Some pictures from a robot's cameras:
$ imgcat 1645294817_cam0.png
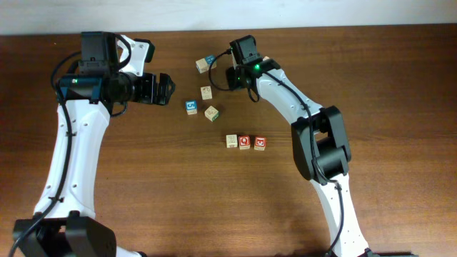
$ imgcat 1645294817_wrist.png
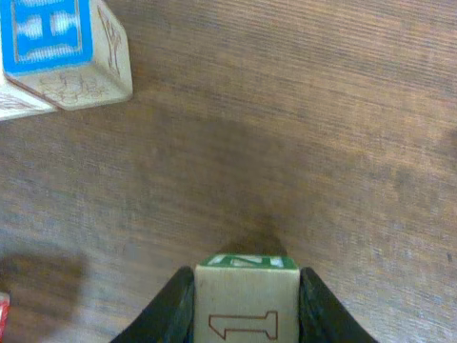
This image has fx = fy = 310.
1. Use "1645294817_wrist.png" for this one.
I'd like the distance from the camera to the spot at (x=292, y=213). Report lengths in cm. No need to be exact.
Approximately 12 centimeters.
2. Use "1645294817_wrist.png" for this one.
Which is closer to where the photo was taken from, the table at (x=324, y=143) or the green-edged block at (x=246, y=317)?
The green-edged block.
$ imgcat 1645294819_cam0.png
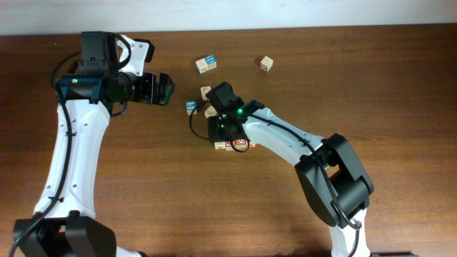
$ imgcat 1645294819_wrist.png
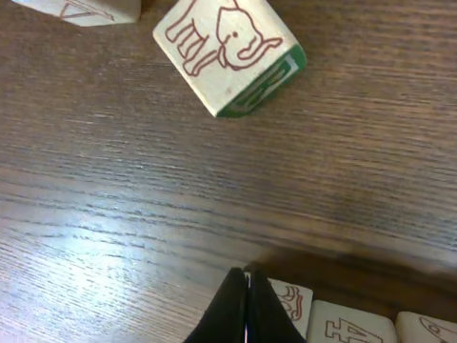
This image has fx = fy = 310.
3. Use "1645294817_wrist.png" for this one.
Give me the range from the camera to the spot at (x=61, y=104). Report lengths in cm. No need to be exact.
Approximately 13 centimeters.
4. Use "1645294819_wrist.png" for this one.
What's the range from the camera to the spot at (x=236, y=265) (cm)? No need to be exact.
Approximately 13 centimeters.
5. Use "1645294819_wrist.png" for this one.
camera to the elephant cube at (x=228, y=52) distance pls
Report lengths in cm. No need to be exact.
Approximately 8 centimeters.
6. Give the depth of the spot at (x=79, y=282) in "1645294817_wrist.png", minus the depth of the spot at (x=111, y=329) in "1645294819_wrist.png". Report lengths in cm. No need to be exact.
-3 centimeters.
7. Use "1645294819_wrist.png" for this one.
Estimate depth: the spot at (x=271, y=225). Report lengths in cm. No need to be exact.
Approximately 12 centimeters.
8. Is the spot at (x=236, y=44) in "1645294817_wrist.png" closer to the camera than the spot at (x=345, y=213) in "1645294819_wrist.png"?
No.
